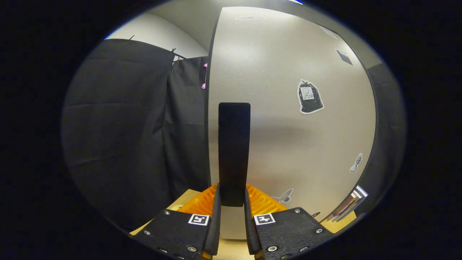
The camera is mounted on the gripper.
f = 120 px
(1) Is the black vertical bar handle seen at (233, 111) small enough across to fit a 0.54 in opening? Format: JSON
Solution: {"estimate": false}
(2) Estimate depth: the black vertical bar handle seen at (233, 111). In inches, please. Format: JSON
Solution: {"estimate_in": 4.0}
